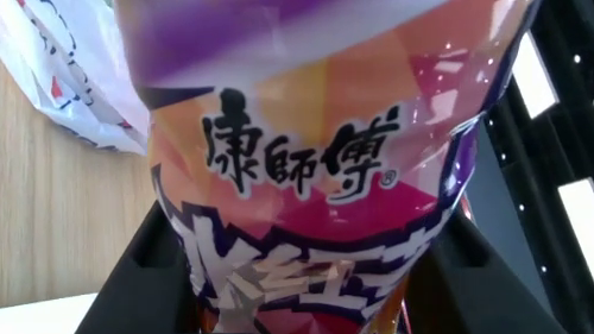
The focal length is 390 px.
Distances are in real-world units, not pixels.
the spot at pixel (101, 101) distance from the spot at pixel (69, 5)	61mm.
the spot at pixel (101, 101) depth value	232mm.
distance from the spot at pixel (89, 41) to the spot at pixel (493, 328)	221mm.
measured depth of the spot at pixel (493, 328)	69mm.
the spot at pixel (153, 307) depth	70mm.
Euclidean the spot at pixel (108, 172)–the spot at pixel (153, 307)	224mm.
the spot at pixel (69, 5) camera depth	187mm.
